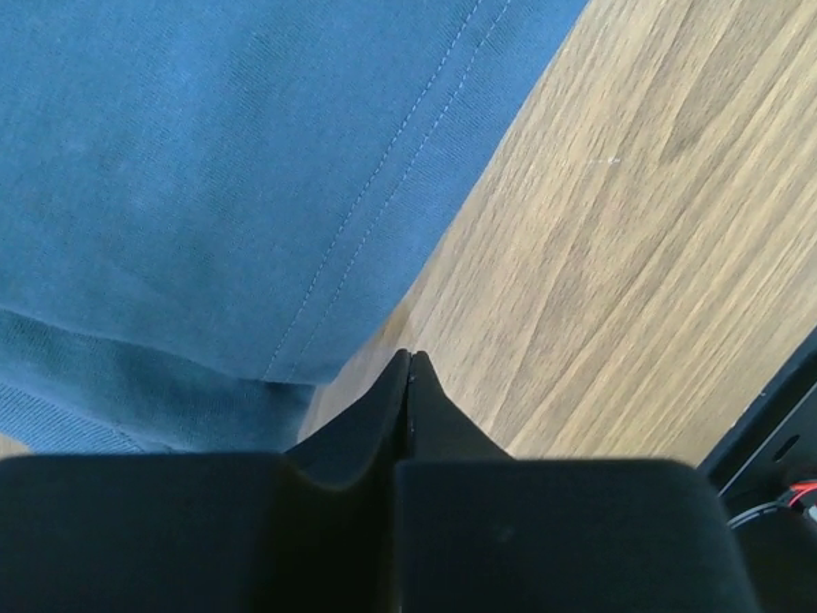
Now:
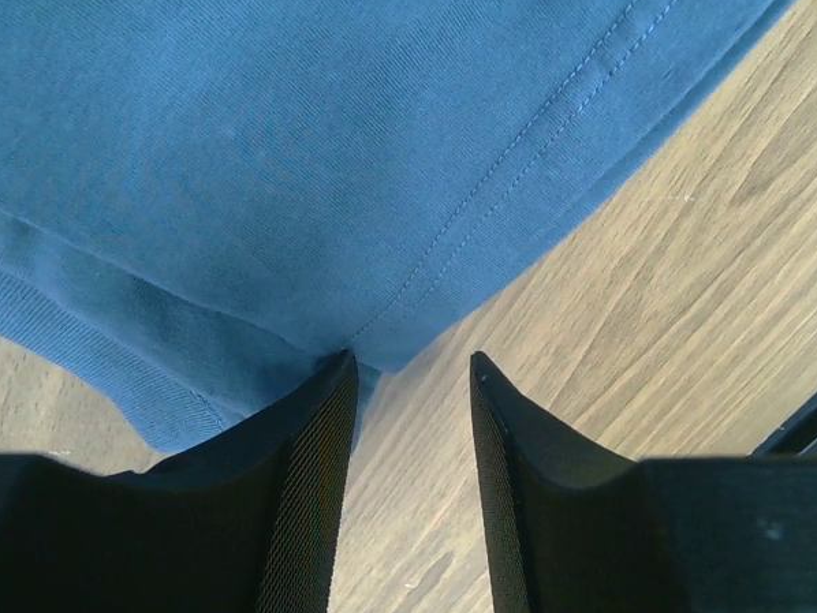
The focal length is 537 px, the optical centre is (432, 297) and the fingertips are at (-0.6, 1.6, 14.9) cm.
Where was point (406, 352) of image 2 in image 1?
[335, 362]
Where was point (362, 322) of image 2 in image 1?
[273, 336]
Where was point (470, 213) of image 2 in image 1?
[367, 207]
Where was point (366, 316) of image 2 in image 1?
[274, 327]
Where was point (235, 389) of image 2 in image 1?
[144, 416]
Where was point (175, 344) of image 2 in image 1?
[69, 376]
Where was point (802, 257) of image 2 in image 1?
[751, 210]
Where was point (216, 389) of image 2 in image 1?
[122, 419]
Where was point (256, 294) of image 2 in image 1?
[145, 316]
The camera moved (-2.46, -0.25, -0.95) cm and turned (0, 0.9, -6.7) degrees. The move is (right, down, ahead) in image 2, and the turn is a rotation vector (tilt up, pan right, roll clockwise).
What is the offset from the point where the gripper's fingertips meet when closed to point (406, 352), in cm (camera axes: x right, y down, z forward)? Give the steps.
In image 1: (335, 362)
Lens distortion: small
Without the rotation = (335, 362) rotated by (0, -0.9, 6.7) degrees = (319, 350)
Parallax in x = 319 - 406 = -87 px
Pixels from centre = 319 - 432 = -113 px
Depth = (focal length · move right - pixels from centre · move ahead) / parallax = (537 · (-2.46) - (-113) · (-0.95)) / (-87) = (-1321.02 - 107.35) / (-87) = -1428.37 / (-87) = 16.4 cm
Right of the camera = (x - centre x) · depth / focal length = (406 - 432) · 16.4 / 537 = -0.8 cm
Down from the camera = (y - centre y) · depth / focal length = (352 - 297) · 16.4 / 537 = 1.7 cm
From the fingertips = (right, down, depth) - fingertips = (-0.8, 1.7, 16.4) - (-0.6, 1.6, 14.9) = (-0.2, 0.1, 1.5) cm
Is that point where the fingertips would close? maybe
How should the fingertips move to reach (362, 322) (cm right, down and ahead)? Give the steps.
In image 1: (273, 336)
Lens distortion: small
Without the rotation = (273, 336) rotated by (0, -0.9, 6.7) degrees = (260, 317)
Parallax in x = 260 - 362 = -102 px
Pixels from centre = 260 - 432 = -172 px
Depth = (focal length · move right - pixels from centre · move ahead) / parallax = (537 · (-2.46) - (-172) · (-0.95)) / (-102) = (-1321.02 - 163.4) / (-102) = -1484.42 / (-102) = 14.6 cm
Right of the camera = (x - centre x) · depth / focal length = (362 - 432) · 14.6 / 537 = -1.9 cm
Down from the camera = (y - centre y) · depth / focal length = (322 - 297) · 14.6 / 537 = 0.7 cm
From the fingertips = (right, down, depth) - fingertips = (-1.9, 0.7, 14.6) - (-0.6, 1.6, 14.9) = (-1.3, -0.9, -0.3) cm
Is that point where the fingertips would close? yes
